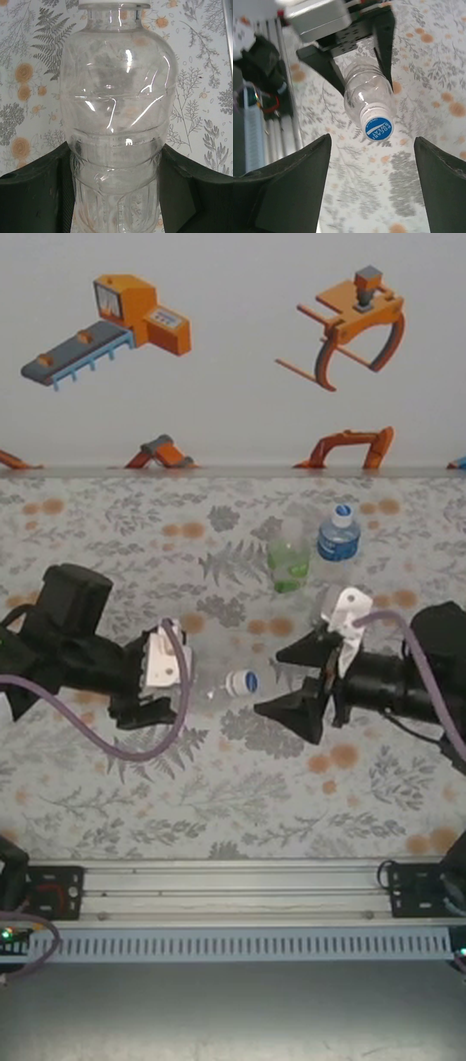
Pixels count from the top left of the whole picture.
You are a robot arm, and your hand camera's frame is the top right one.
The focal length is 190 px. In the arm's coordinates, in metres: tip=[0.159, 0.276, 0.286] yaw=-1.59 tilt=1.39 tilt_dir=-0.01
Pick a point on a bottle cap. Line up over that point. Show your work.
Bottle cap: at (378, 128)
Spot straight below the gripper: (380, 192)
Offset right in the picture ≈ 0.005 m
Offset up in the picture ≈ 0.020 m
Picture right, in the arm's axes = (cos(yaw), sin(yaw)) = (cos(-1.59), sin(-1.59)) = (-0.019, -1.000)
Picture up, in the arm's axes = (-sin(yaw), cos(yaw)) = (1.000, -0.019)
Move = offset right · picture right + offset up · picture up = 0.005 · (-0.019, -1.000) + 0.020 · (1.000, -0.019) = (0.020, -0.005) m
Target = tip + move = (0.159, 0.276) + (0.020, -0.005) = (0.179, 0.271) m
Distance to move = √(0.020² + (-0.005)²) = 0.021 m
Lined up before the move (within 0.02 m)? 0.021 ≥ 0.02, so no
